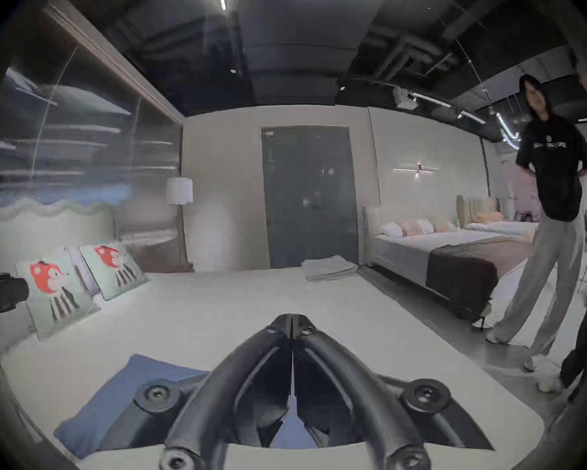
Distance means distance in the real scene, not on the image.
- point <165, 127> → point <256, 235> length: 2.24 meters
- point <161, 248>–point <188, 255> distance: 0.73 meters
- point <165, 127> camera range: 2.17 meters
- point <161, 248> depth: 2.13 meters
